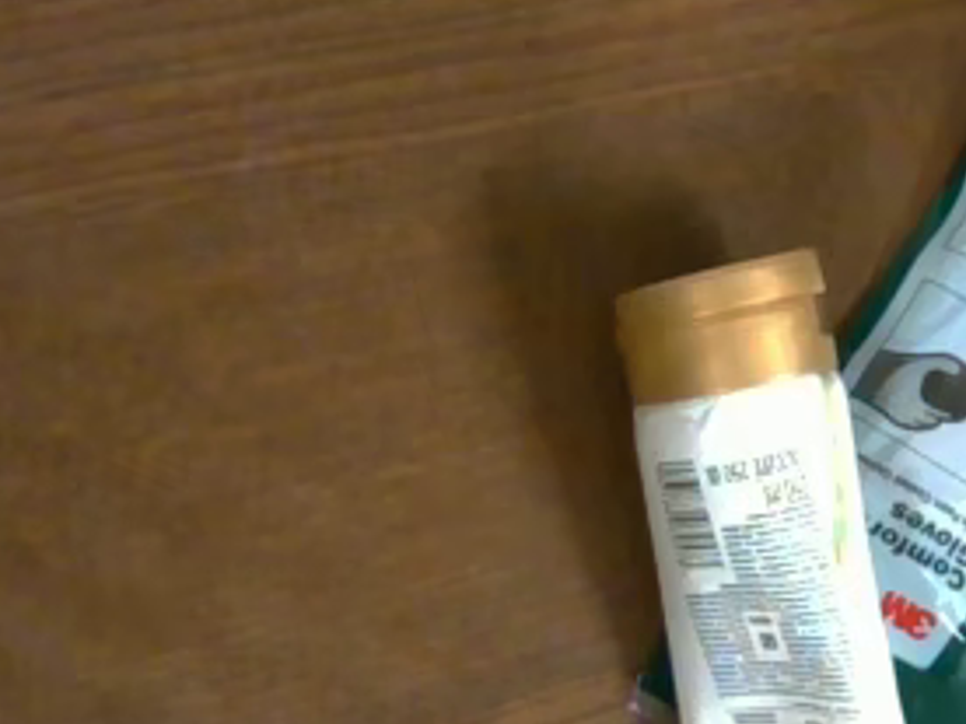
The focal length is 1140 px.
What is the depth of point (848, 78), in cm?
28.8
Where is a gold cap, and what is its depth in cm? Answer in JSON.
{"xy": [719, 327], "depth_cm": 24.0}
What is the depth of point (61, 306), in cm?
26.4
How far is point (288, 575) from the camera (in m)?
0.278
